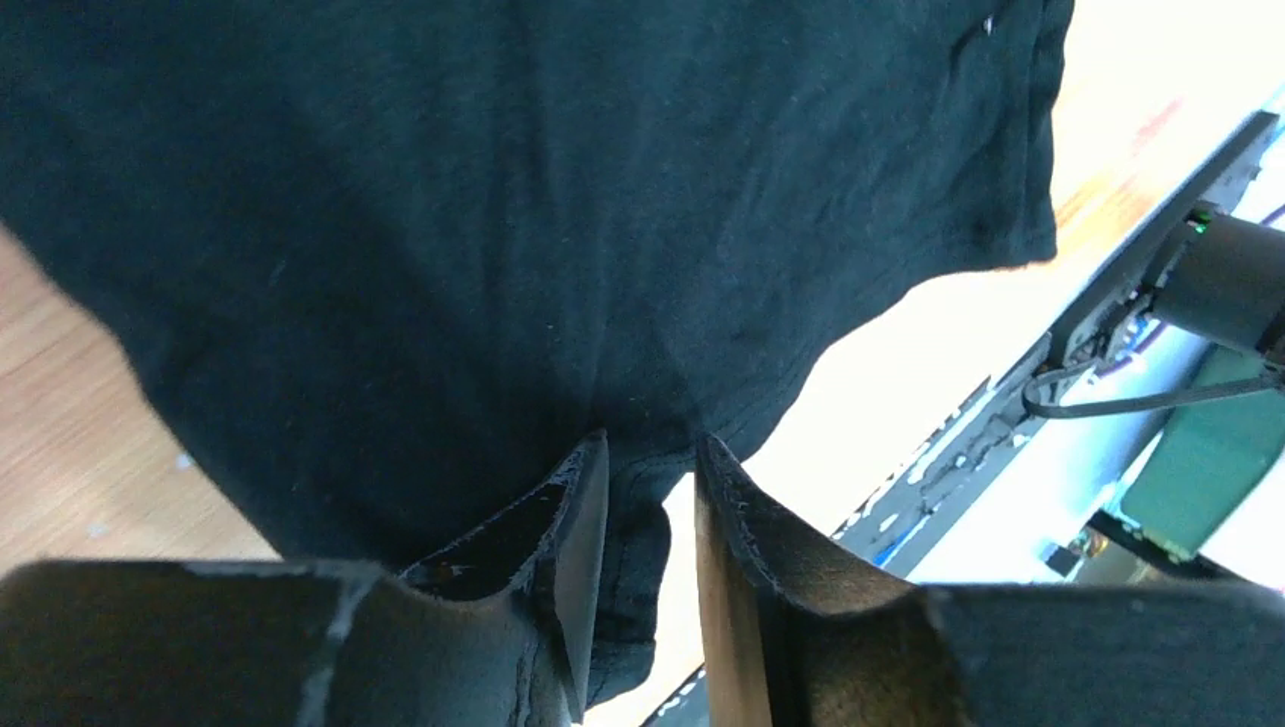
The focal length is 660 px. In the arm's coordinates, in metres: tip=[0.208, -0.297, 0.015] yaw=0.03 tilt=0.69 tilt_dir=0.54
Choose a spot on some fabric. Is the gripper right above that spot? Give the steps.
Fabric: pixel (452, 230)
Where the gripper would land: (640, 439)
Error right in the picture ≈ -0.036 m
Error up in the picture ≈ 0.058 m
Picture right, in the arm's axes = (cos(yaw), sin(yaw)) = (cos(0.03), sin(0.03)) = (1.000, 0.030)
Picture up, in the arm's axes = (-sin(yaw), cos(yaw)) = (-0.030, 1.000)
Move = error right · picture right + error up · picture up = -0.036 · (1.000, 0.030) + 0.058 · (-0.030, 1.000) = (-0.038, 0.057) m
Target = tip + move = (0.208, -0.297) + (-0.038, 0.057) = (0.170, -0.240) m
Distance to move = √((-0.038)² + 0.057²) = 0.069 m
Lined up (within 0.02 m)? 0.069 ≥ 0.02, so no
